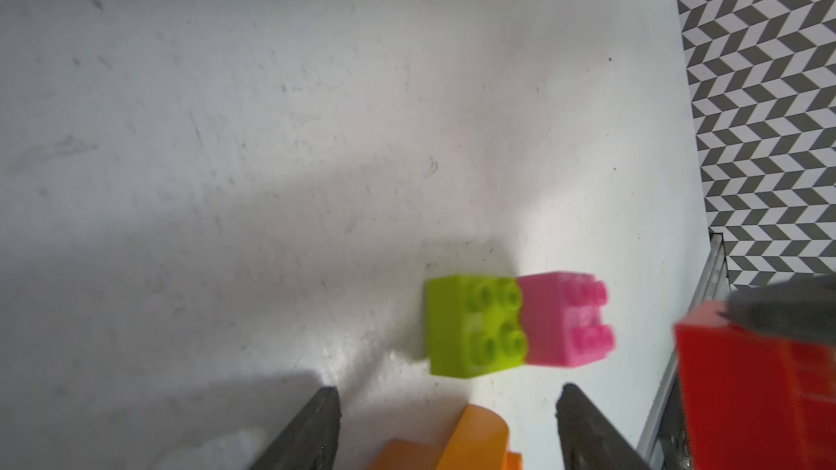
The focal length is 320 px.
Prompt: tool tip to the loose lime green brick located at (472, 324), in tool frame
Response: 1.3 cm to the right, 0.3 cm up and 2.2 cm forward to get there.

Prompt: Could you tell me how far to the left or right the pink brick located at (565, 318) is from the fingers?
Response: That's 4.9 cm to the right.

Prompt: How far must I push the gripper forward so the fingertips line up with the pink brick located at (565, 318)?
Response: Approx. 3.0 cm.

